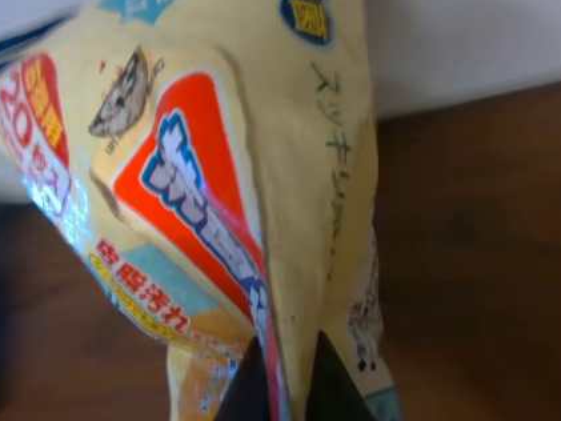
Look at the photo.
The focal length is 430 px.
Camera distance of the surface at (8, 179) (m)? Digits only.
0.274

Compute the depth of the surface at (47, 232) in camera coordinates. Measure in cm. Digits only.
29.7

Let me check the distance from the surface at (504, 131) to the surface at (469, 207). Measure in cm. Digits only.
5.6

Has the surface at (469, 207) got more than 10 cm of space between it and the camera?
yes

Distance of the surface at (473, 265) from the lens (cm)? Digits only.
24.1

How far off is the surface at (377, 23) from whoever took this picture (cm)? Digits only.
20.2

